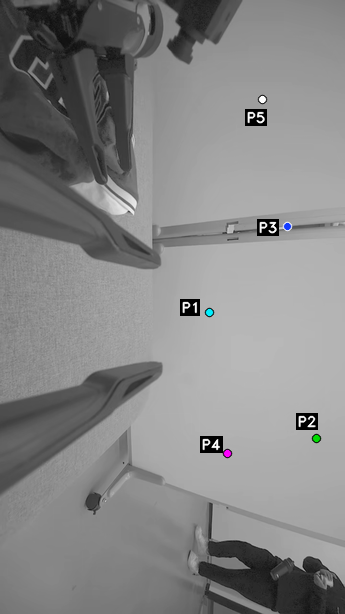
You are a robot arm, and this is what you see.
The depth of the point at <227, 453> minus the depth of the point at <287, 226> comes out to 16.6 cm.
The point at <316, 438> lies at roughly 69.7 cm from the camera.
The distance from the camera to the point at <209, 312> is 77.9 cm.
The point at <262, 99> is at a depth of 63.3 cm.
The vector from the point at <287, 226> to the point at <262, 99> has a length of 35.8 cm.
